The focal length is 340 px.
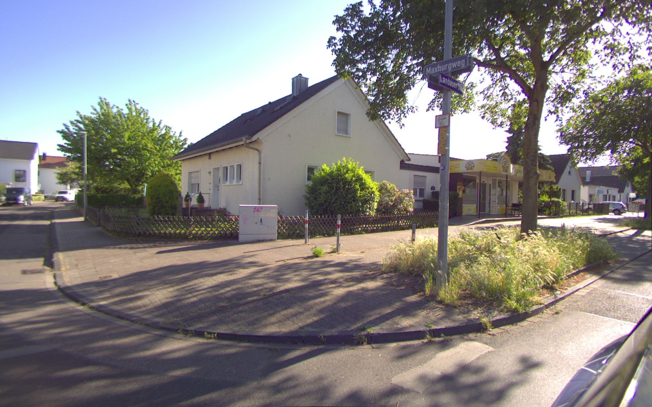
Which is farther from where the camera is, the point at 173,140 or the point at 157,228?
the point at 173,140

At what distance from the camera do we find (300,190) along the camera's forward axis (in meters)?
14.4

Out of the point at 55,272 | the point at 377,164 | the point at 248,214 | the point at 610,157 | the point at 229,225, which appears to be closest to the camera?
the point at 55,272

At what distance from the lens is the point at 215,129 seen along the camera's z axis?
22689 mm

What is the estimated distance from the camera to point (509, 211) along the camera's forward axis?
25406 mm

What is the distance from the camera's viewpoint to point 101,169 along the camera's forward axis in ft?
74.6

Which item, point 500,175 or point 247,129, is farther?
point 500,175

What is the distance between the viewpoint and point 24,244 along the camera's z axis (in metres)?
10.4

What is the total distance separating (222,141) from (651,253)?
50.6ft

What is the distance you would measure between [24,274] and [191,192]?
1420cm

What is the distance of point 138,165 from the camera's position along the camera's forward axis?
22894mm

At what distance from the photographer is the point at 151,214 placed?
10.3 meters

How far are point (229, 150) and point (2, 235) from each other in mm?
8752

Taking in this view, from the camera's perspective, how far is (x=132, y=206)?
1977cm

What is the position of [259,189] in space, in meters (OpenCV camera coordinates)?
(-2.38, -0.37, 12.91)

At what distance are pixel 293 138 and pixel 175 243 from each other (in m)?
6.50

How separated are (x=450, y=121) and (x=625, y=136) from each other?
2170cm

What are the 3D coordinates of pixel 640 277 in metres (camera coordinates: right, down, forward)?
(6.57, 1.54, 6.95)

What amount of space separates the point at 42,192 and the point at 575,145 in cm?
7852

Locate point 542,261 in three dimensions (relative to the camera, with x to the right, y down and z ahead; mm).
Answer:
(4085, 1097, 6227)

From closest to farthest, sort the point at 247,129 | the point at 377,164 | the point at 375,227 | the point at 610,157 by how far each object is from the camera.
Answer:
the point at 375,227, the point at 247,129, the point at 377,164, the point at 610,157

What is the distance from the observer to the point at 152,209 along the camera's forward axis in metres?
12.5
